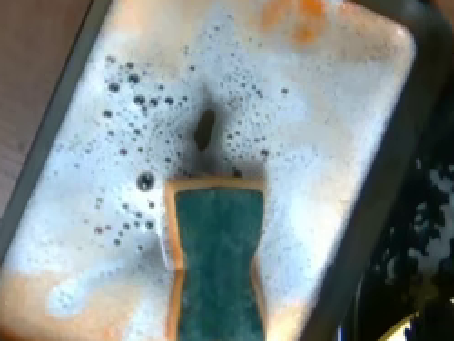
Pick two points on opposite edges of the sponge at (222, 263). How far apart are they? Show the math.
True span ~ 4.3 cm
Edge pixels: (176, 264), (254, 263)
Apparent span = sqrt((254 - 176)**2 + (264 - 263)**2) = 78 px
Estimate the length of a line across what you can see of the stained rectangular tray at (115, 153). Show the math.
True span ~ 20.1 cm
Edge pixels: (44, 119), (368, 252)
Apparent span = sqrt((368 - 44)**2 + (252 - 119)**2) = 350 px
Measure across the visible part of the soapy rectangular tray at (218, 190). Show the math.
True span ~ 20.3 cm
Edge pixels: (42, 118), (370, 253)
Apparent span = sqrt((370 - 42)**2 + (253 - 118)**2) = 355 px
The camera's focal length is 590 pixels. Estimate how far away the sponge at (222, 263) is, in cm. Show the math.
Distance from the camera = focal length * true span / apparent span = 590 * 4.3 / 78 = 32.5 cm
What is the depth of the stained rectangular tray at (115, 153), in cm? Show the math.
Distance from the camera = focal length * true span / apparent span = 590 * 20.1 / 350 = 33.9 cm
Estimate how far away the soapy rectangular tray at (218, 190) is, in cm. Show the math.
Distance from the camera = focal length * true span / apparent span = 590 * 20.3 / 355 = 33.7 cm
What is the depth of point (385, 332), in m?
0.351
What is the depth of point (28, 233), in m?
0.338
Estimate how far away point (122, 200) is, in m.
0.341
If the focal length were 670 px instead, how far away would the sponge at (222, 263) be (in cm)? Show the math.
Distance from the camera = focal length * true span / apparent span = 670 * 4.3 / 78 = 36.9 cm
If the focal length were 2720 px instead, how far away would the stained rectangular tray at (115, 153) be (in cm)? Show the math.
Distance from the camera = focal length * true span / apparent span = 2720 * 20.1 / 350 = 156.2 cm
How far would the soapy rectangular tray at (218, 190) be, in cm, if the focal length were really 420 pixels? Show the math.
Distance from the camera = focal length * true span / apparent span = 420 * 20.3 / 355 = 24.0 cm
